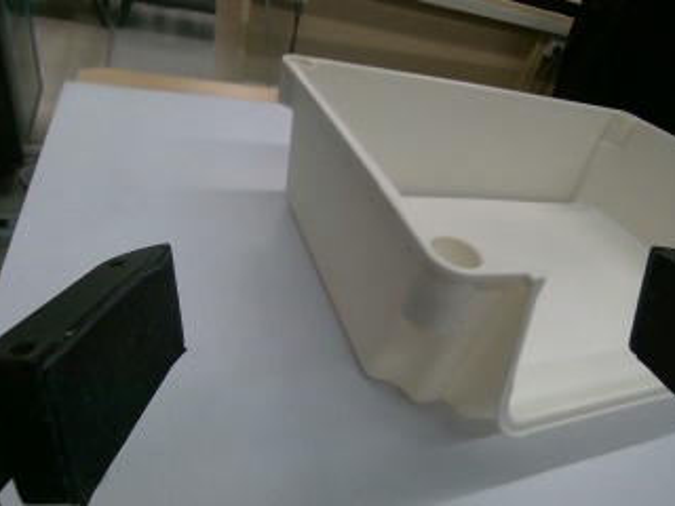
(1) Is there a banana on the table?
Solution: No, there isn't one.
(2) what's the real distance the tray seen at [458, 317] to point [275, 456]
No need to be exact. Don't use digits.
Solution: eighty-four millimetres
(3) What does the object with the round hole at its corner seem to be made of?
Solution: It seems to be made of smooth, hard plastic.
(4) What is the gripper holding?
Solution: Nothing, its jaws are open.
(5) What distance separates the tray seen at [458, 317] from the camera? No need to be exact. Don't use digits.
Solution: one hundred forty-two millimetres
